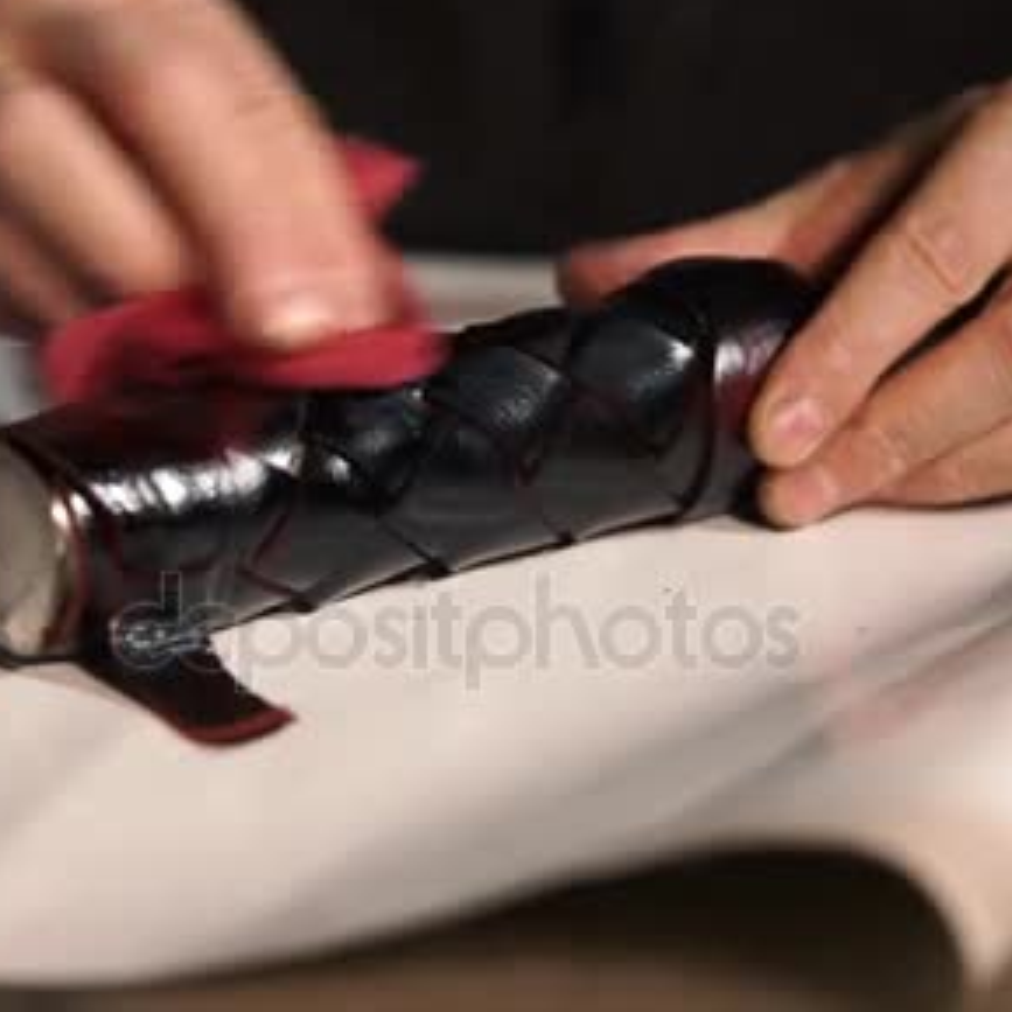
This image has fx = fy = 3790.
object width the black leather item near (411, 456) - 3.3 centimeters
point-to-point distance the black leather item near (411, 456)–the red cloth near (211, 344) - 4.7 centimeters
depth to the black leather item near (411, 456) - 69.2 centimeters
